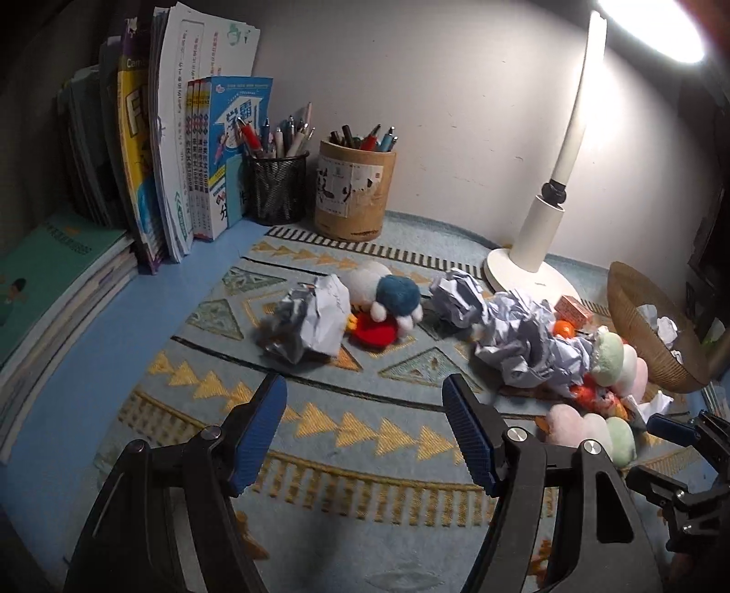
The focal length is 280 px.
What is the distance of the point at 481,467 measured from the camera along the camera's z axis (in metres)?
0.07

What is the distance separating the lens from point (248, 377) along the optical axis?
0.623 feet

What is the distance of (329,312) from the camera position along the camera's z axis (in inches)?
7.56

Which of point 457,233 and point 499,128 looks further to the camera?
point 457,233

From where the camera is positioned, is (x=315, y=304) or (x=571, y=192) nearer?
(x=315, y=304)

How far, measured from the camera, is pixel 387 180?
319 millimetres

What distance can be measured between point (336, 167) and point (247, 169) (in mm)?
146

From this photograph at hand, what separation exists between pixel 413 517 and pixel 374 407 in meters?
0.08

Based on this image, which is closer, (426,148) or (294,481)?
(294,481)

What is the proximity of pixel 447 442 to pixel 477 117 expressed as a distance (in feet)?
1.26

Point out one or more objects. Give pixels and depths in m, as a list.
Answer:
- crumpled paper ball (310, 326): 0.183 m
- white desk lamp (539, 255): 0.321 m
- small blue-and-white plush (388, 303): 0.224 m

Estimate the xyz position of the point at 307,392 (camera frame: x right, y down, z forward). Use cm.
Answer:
(-3.8, 6.2, 19.0)

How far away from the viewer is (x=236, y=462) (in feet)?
0.21

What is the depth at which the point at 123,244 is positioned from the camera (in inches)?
8.43

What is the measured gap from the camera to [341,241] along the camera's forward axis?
1.152ft

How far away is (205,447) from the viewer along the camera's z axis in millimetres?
64

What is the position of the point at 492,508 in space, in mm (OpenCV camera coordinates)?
(85, 134, 132)

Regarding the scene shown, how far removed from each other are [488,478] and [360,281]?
18.9cm
